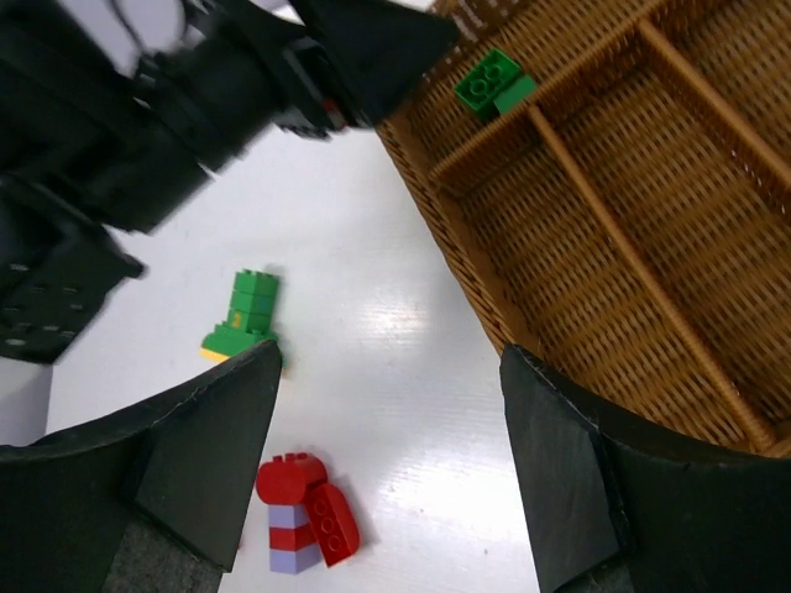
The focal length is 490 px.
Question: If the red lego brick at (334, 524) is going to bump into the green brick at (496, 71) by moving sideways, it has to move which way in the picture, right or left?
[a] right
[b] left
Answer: [a] right

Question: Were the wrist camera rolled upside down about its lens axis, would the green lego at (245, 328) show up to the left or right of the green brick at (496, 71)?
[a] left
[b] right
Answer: [b] right

